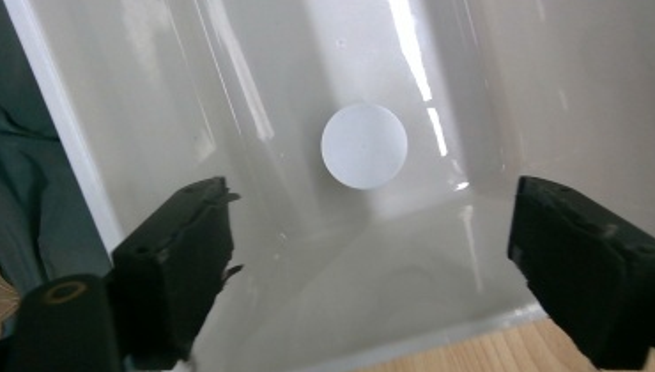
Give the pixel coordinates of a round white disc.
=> column 363, row 146
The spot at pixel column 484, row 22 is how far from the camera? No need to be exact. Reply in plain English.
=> The camera sees the spot at pixel column 484, row 22 at a depth of 214 millimeters.
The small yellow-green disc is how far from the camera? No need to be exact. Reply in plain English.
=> I can't spot any small yellow-green disc.
